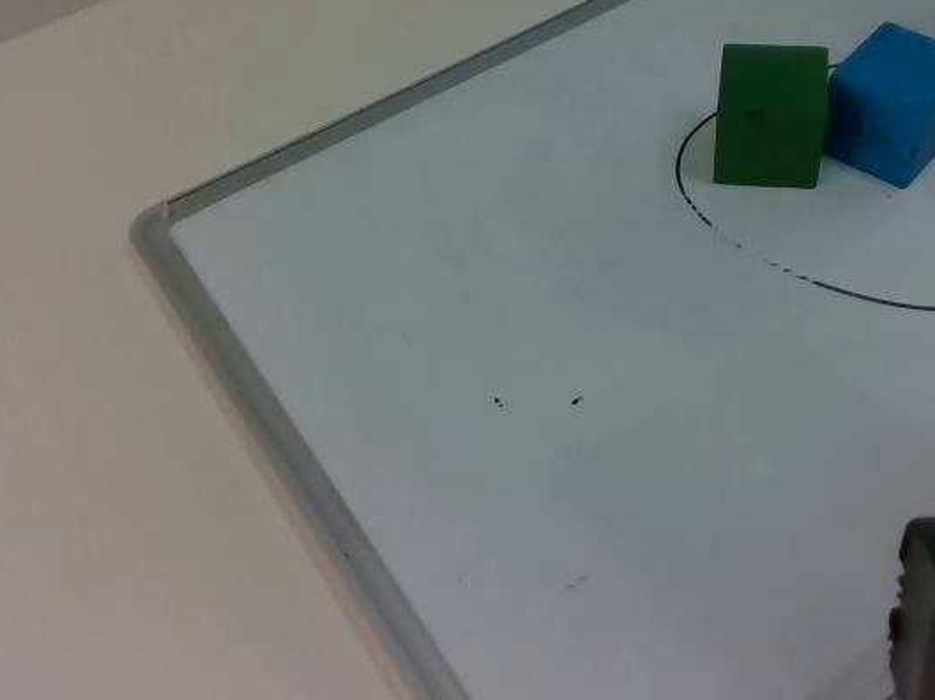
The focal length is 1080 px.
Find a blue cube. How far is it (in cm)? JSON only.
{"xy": [896, 94], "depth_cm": 49.7}
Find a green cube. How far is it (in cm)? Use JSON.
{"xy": [775, 85], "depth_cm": 50.4}
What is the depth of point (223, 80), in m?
0.624
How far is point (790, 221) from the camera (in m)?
0.520
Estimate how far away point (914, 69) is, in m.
0.505
